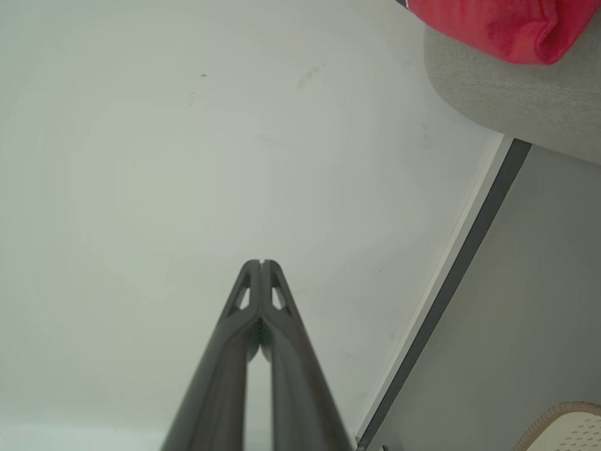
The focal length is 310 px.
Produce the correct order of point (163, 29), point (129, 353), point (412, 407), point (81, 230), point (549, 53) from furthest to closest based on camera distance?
1. point (412, 407)
2. point (129, 353)
3. point (81, 230)
4. point (163, 29)
5. point (549, 53)

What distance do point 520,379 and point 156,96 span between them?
2.608 feet

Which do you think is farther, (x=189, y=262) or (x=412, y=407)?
(x=412, y=407)

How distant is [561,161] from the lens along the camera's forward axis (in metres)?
0.55

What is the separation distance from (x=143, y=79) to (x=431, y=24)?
0.41 meters

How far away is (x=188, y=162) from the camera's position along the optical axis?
0.53 m

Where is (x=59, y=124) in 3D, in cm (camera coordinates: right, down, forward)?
(-40.1, -17.0, 47.3)

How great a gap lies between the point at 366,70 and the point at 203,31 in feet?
0.84

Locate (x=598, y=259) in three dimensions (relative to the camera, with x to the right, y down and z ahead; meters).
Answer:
(0.434, 0.050, 0.473)

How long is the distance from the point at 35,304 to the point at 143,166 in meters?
0.45

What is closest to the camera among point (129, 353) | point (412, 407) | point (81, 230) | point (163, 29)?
point (163, 29)

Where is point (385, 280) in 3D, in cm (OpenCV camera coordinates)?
(19.0, 12.4, 71.1)

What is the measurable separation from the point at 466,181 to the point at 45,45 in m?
0.75

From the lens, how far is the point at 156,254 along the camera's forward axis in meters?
0.60

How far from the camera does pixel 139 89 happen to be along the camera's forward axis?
47.1 cm

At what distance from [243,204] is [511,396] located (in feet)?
2.01

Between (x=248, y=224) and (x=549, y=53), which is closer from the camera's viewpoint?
(x=549, y=53)

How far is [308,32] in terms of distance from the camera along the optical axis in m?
0.47

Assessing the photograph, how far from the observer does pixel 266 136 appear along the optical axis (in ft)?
1.74

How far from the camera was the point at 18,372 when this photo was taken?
2.276 ft

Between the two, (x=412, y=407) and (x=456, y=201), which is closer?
(x=456, y=201)

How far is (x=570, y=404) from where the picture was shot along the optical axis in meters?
0.34

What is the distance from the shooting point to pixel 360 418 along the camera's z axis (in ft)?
3.11
